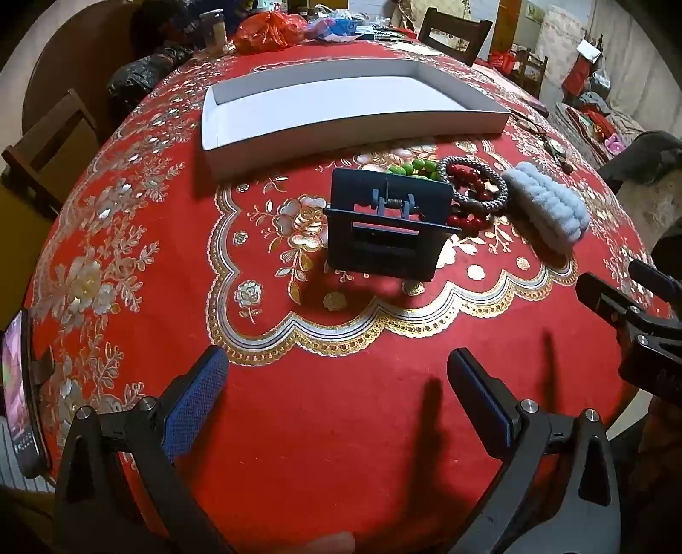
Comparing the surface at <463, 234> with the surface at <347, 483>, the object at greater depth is the surface at <463, 234>.
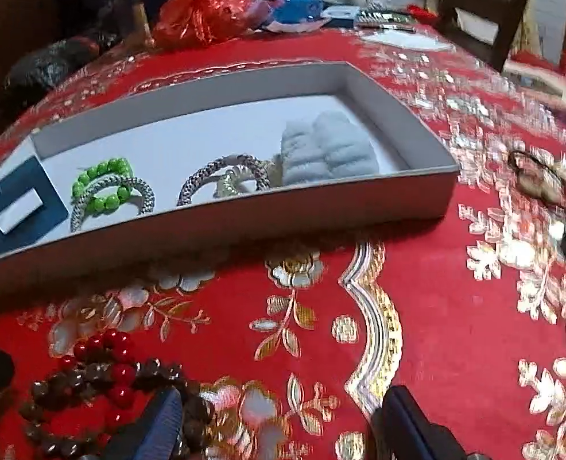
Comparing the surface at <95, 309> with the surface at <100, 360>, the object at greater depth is the surface at <95, 309>.
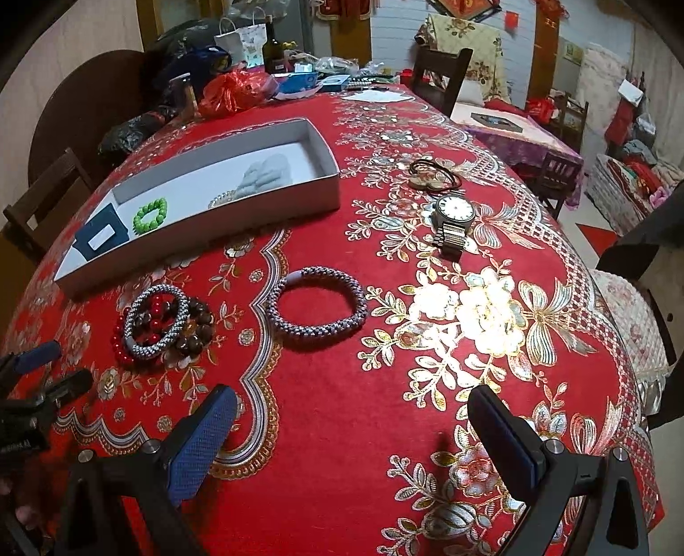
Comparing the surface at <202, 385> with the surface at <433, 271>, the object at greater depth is the surface at <433, 271>.
